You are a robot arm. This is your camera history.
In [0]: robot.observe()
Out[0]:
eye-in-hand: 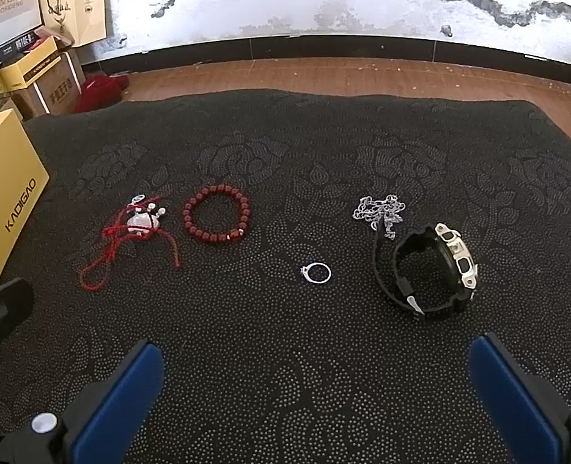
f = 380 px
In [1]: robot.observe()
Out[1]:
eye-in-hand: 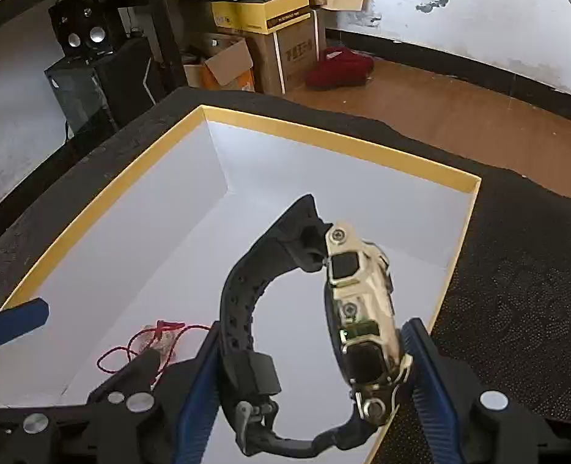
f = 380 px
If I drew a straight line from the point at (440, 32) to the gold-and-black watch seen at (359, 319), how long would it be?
~154.2 cm

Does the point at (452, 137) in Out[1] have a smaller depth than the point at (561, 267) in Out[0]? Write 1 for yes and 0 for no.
0

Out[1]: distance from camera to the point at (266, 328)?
~28.3 cm

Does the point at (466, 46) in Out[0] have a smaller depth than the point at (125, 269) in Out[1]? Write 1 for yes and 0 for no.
0

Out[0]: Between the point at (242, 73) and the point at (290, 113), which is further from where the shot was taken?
the point at (242, 73)

